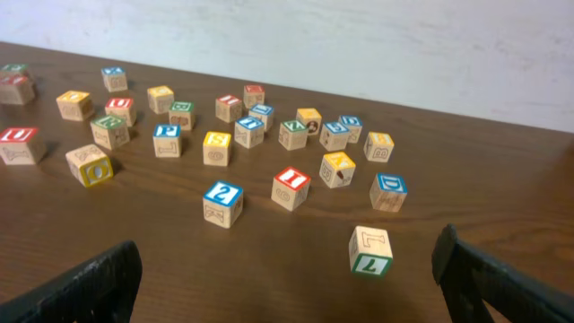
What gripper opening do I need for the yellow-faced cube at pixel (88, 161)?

about 1.5 inches

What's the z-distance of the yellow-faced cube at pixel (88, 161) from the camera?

about 11.6 inches

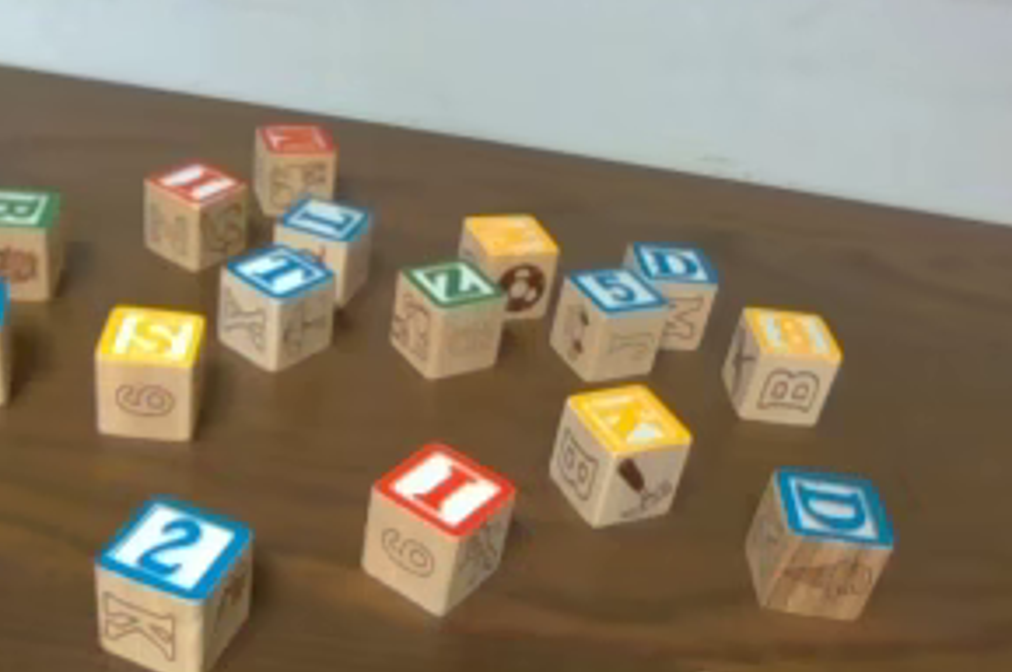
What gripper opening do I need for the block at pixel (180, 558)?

about 1.6 inches

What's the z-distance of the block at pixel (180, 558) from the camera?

about 11.0 inches

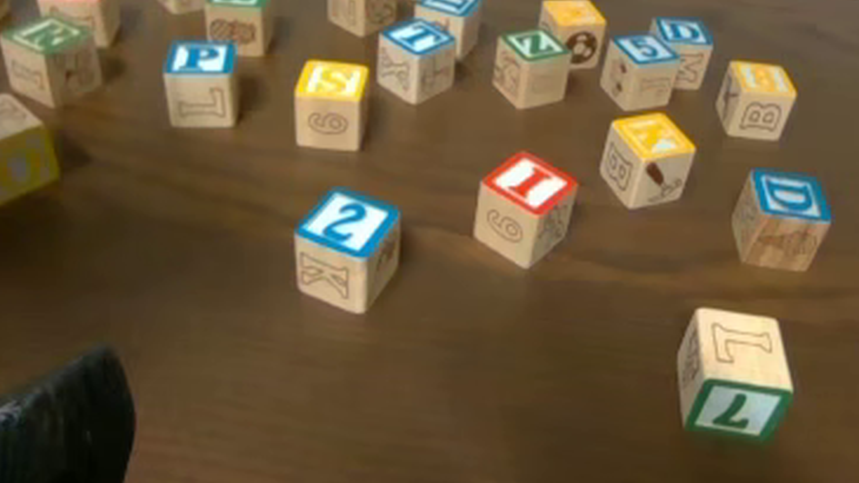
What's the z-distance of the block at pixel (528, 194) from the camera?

about 12.2 inches

